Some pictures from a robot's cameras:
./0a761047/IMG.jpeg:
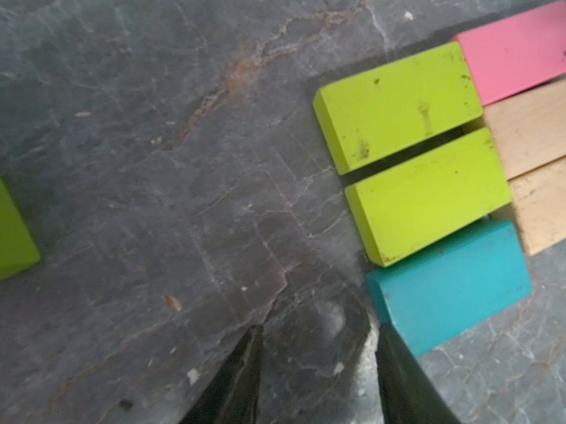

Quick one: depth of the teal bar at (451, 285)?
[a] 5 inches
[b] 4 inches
b
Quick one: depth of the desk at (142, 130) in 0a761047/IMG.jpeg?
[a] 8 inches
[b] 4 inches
b
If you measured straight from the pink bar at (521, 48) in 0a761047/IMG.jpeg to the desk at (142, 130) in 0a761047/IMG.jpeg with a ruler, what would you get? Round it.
6 inches
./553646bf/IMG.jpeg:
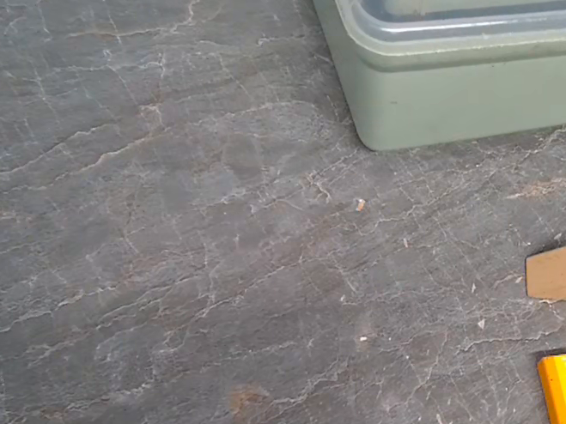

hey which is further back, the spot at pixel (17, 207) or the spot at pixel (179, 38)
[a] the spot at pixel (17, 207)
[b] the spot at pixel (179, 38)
b
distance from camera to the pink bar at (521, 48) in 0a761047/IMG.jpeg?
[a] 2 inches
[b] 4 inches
b
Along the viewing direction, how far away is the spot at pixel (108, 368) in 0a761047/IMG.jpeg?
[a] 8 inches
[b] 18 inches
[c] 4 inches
c
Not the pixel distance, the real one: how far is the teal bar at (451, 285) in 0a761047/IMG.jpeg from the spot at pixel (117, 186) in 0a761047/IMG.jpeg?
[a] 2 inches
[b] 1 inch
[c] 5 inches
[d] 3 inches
c
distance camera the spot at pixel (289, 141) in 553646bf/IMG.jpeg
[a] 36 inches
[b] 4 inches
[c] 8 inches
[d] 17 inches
d
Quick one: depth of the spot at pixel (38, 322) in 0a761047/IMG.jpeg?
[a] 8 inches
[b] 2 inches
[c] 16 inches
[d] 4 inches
d
